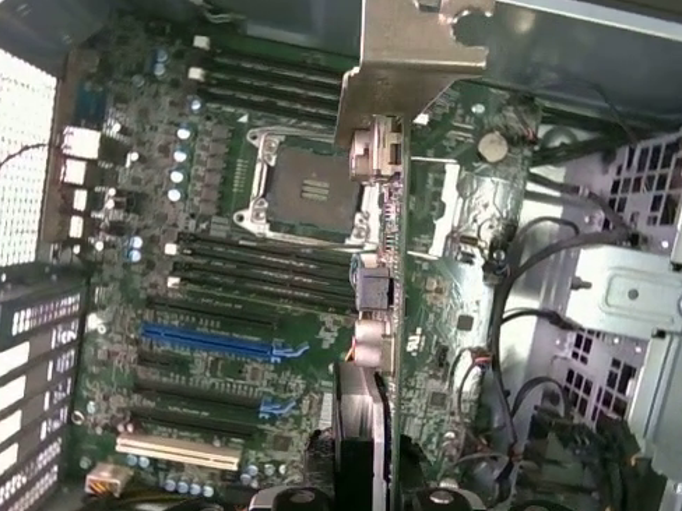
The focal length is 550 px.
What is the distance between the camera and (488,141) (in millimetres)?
376

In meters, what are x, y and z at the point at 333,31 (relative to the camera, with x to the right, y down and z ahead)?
(-0.005, -0.135, 0.339)

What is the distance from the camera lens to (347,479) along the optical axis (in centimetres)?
12.4

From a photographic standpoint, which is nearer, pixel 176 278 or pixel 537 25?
pixel 537 25

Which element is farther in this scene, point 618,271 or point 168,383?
point 168,383

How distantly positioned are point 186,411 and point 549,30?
1.057ft

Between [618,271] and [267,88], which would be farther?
[267,88]

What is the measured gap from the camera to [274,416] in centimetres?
38.6

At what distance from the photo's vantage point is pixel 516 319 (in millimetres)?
401

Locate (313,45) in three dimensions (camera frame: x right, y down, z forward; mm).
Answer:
(-18, -137, 367)

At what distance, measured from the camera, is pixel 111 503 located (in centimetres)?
34.3

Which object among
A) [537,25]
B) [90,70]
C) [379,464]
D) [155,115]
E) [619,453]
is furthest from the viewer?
[155,115]

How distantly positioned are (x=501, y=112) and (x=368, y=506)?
31.7 centimetres

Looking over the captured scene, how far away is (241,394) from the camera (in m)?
0.384

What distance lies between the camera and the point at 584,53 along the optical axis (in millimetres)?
280

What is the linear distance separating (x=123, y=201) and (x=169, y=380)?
128mm

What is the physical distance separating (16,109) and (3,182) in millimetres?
39

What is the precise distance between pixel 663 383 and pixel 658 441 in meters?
0.035

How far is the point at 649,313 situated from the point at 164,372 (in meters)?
0.312

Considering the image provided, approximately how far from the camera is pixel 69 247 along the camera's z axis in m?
0.361

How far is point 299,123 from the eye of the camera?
0.374 m

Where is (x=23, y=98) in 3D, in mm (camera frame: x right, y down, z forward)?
(-171, -84, 296)

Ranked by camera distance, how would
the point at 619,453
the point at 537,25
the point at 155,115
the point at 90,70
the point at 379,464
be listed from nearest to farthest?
1. the point at 379,464
2. the point at 537,25
3. the point at 619,453
4. the point at 90,70
5. the point at 155,115
